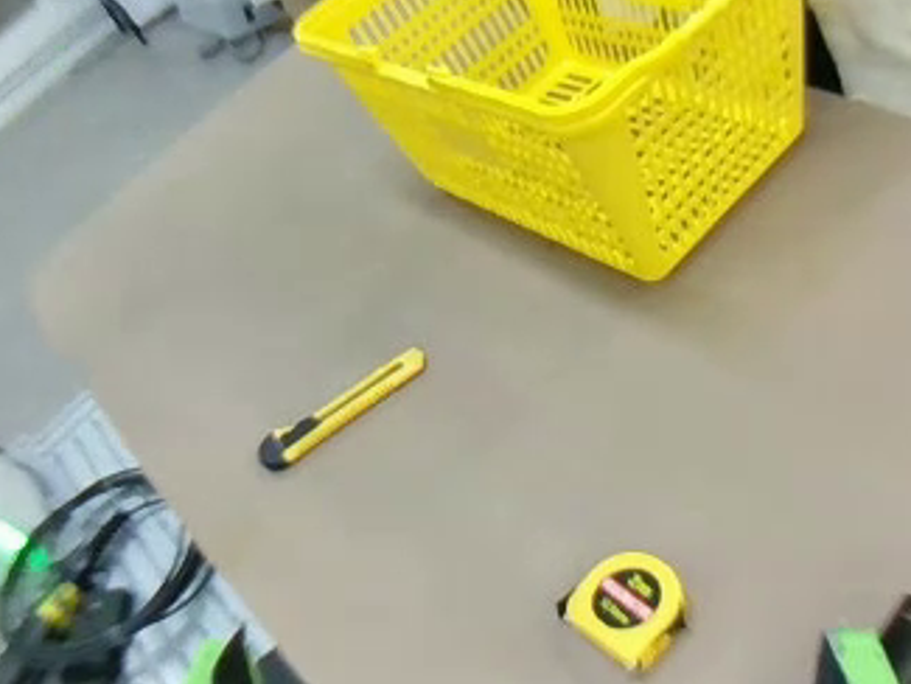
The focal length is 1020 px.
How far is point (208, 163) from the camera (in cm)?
109.0
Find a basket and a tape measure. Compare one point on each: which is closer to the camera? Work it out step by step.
Basket: pixel (576, 46), depth: about 91.2 cm
Tape measure: pixel (626, 606), depth: about 53.5 cm
Depths: 53.5 < 91.2
Answer: tape measure
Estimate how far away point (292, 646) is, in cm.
62.5
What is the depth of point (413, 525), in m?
0.66
